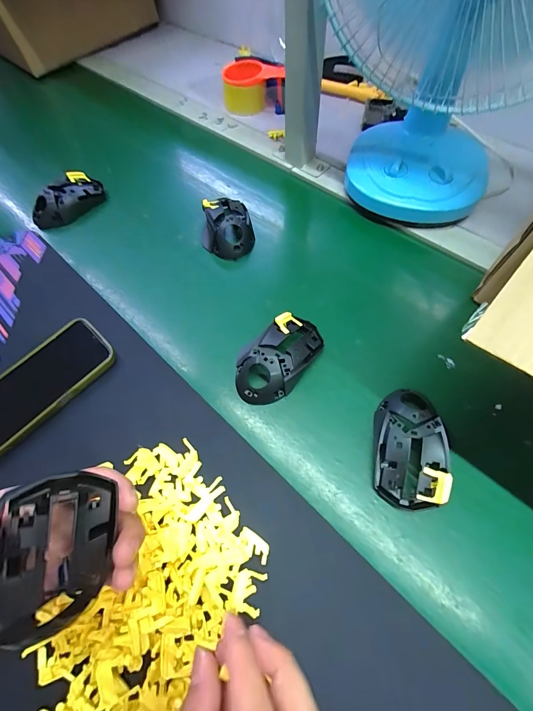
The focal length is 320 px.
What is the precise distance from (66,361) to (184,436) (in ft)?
0.58

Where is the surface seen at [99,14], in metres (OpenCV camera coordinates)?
(-0.271, -0.553, 0.517)

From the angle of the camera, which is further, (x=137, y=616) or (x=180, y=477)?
(x=180, y=477)

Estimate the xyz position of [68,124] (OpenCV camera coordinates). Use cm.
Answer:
(-51.4, -60.1, 82.7)

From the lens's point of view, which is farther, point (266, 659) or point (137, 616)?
point (137, 616)

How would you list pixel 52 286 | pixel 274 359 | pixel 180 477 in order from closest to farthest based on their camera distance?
pixel 180 477 → pixel 274 359 → pixel 52 286

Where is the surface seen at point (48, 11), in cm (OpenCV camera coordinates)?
(-38.8, -61.1, 56.5)

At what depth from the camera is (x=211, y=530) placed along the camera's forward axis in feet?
0.92

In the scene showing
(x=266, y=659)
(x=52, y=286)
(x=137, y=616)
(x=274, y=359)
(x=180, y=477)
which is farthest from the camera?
(x=52, y=286)

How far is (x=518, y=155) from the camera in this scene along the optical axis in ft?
1.57

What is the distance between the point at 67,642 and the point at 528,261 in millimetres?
425

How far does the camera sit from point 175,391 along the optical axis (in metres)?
0.35

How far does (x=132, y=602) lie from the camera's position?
246 millimetres

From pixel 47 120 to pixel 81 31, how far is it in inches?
15.79

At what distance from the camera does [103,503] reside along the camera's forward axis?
0.18 metres

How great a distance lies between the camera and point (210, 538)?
10.77 inches

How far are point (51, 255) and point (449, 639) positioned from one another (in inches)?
24.41

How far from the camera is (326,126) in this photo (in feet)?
2.06

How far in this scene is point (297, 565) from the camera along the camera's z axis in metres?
0.28

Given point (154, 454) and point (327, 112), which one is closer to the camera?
point (154, 454)

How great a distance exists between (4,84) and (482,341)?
129.7 centimetres

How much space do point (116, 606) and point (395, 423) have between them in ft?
0.91

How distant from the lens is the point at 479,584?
275 millimetres
